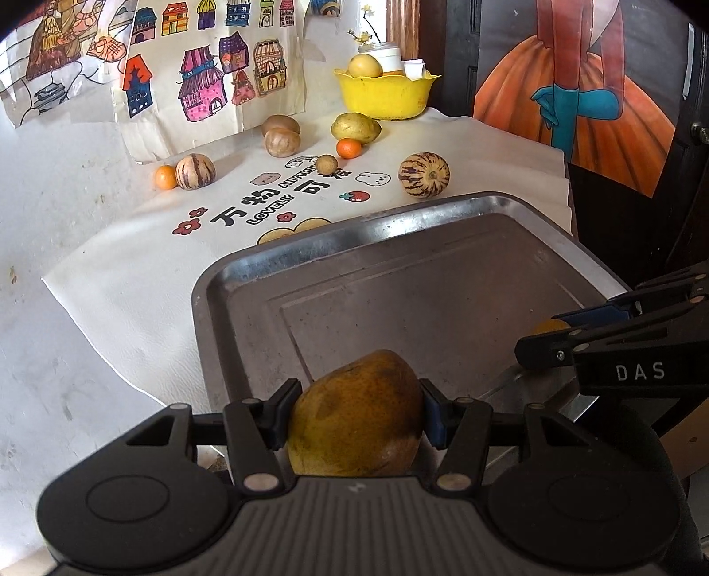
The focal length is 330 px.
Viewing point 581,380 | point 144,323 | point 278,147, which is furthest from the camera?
point 278,147

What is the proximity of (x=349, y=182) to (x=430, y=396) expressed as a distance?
1.001 ft

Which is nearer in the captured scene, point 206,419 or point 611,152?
point 206,419

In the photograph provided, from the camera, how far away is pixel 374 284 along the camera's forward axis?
0.750ft

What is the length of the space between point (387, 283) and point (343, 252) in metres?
0.05

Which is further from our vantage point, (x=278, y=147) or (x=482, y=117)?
(x=482, y=117)

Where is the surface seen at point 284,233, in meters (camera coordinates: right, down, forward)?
(-0.067, -0.067, 0.288)

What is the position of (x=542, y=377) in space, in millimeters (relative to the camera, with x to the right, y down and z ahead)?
(112, 42, 174)

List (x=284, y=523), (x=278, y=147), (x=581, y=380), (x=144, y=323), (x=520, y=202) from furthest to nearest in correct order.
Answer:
(x=278, y=147) → (x=520, y=202) → (x=144, y=323) → (x=581, y=380) → (x=284, y=523)

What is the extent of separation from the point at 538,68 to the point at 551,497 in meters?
0.97

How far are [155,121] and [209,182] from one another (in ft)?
0.40

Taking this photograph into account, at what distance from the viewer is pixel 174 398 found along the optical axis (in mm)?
168

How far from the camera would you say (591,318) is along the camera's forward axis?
0.508 ft

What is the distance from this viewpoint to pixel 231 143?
444 mm

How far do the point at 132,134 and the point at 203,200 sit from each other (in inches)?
5.58

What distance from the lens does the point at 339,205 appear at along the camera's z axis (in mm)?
324

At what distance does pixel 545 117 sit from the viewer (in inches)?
26.92

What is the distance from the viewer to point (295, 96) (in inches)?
20.36

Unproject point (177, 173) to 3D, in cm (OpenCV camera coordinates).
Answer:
(-23.1, -17.2, 34.9)

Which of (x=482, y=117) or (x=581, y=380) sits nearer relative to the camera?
(x=581, y=380)

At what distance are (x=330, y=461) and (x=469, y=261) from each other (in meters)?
0.20

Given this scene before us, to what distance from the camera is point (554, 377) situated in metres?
0.17

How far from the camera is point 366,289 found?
0.741 ft
